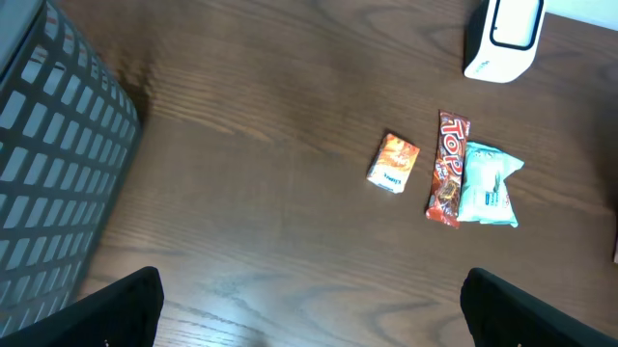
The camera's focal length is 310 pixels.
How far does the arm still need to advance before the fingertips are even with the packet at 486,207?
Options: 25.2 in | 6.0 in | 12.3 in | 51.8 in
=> 12.3 in
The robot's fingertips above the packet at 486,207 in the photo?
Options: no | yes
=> no
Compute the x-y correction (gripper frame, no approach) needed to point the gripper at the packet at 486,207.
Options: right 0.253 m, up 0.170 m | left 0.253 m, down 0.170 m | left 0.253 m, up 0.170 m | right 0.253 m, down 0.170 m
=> right 0.253 m, down 0.170 m
